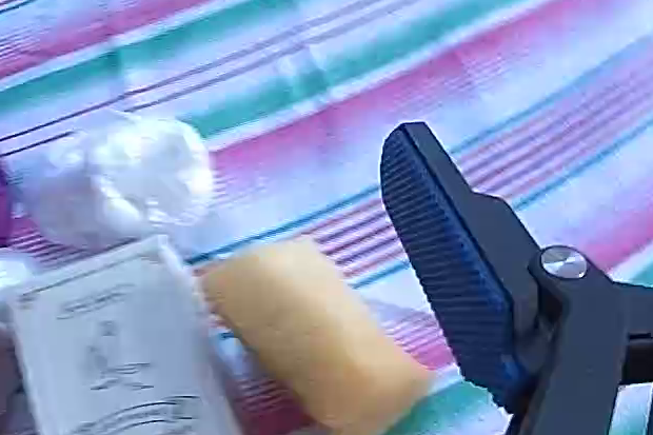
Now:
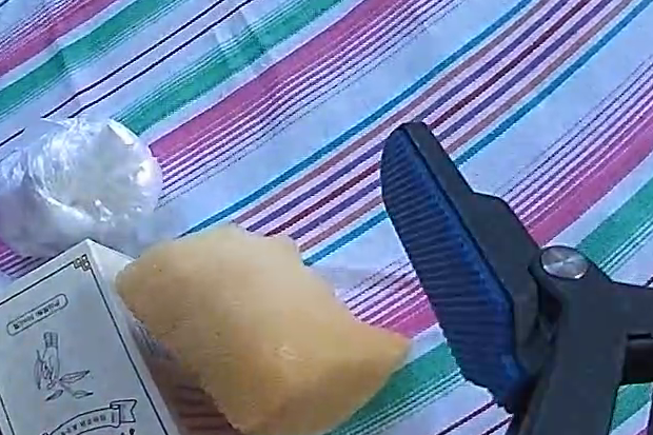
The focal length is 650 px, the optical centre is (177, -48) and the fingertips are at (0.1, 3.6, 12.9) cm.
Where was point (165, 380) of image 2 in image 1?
[228, 379]
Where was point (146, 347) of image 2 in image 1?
[213, 345]
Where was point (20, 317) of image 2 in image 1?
[74, 302]
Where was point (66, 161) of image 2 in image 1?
[133, 154]
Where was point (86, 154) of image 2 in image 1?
[155, 151]
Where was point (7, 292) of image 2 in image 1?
[60, 275]
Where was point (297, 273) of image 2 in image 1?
[349, 294]
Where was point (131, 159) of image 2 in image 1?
[193, 165]
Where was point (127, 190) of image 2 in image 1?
[182, 194]
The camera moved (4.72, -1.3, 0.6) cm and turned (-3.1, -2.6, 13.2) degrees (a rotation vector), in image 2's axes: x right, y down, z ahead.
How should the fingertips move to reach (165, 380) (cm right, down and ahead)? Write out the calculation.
In image 1: (228, 379)
Lens distortion: too large to triangulate
Depth by eye ≈ 14.0 cm
Right of the camera ≈ -0.3 cm
Down from the camera ≈ 10.9 cm
From the fingertips = (right, down, depth) - fingertips = (-0.3, 10.9, 14.0) - (0.1, 3.6, 12.9) = (-0.4, 7.3, 1.1) cm
Between the fingers? no
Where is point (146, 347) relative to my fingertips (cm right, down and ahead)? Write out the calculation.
In image 1: (213, 345)
Lens distortion: too large to triangulate
Depth by eye ≈ 14.7 cm
Right of the camera ≈ -0.8 cm
Down from the camera ≈ 10.3 cm
From the fingertips = (right, down, depth) - fingertips = (-0.8, 10.3, 14.7) - (0.1, 3.6, 12.9) = (-0.9, 6.7, 1.8) cm
Between the fingers? no
